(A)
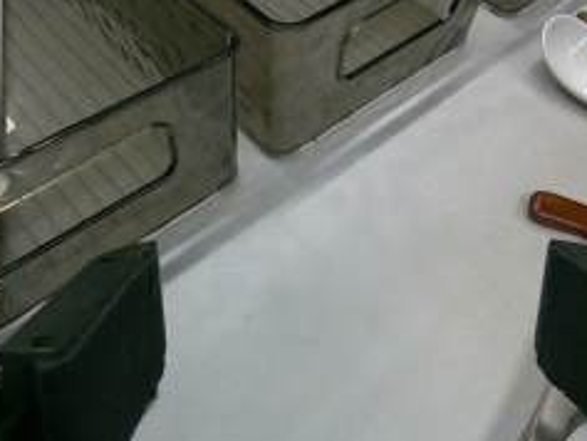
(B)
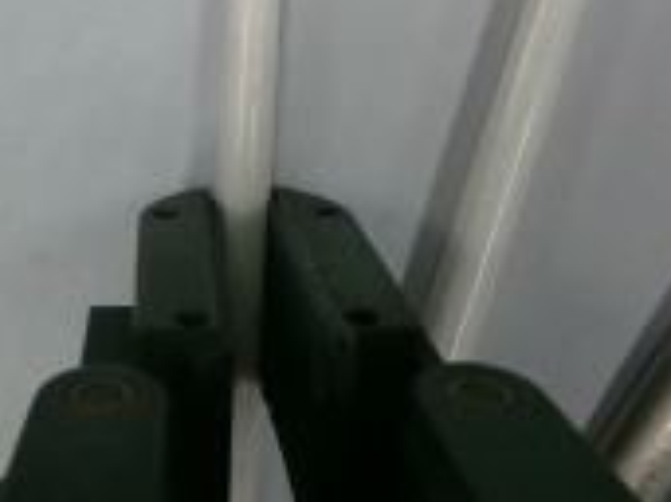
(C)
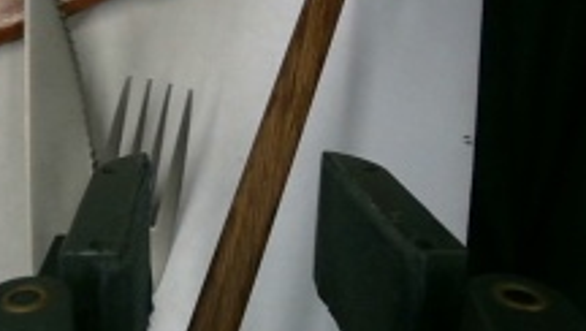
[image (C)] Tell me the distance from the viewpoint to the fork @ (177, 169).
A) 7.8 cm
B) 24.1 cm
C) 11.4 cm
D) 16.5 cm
D) 16.5 cm
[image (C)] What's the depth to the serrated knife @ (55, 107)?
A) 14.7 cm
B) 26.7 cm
A) 14.7 cm
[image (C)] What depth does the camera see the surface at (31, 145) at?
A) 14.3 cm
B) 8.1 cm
A) 14.3 cm
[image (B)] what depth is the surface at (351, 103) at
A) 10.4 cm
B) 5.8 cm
A) 10.4 cm
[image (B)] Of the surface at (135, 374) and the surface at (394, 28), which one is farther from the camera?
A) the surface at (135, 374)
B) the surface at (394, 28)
B) the surface at (394, 28)
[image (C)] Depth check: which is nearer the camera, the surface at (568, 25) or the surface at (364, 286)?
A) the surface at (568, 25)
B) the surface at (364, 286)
B) the surface at (364, 286)
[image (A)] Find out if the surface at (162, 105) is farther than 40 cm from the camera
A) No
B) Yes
A) No
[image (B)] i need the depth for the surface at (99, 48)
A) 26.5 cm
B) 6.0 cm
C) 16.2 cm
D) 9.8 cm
D) 9.8 cm
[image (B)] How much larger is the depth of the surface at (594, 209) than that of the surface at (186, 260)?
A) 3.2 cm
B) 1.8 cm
A) 3.2 cm
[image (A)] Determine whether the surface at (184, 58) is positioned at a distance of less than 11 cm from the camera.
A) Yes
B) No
B) No
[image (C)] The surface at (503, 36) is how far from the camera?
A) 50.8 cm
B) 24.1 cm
B) 24.1 cm
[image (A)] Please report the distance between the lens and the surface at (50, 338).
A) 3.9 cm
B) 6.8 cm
B) 6.8 cm
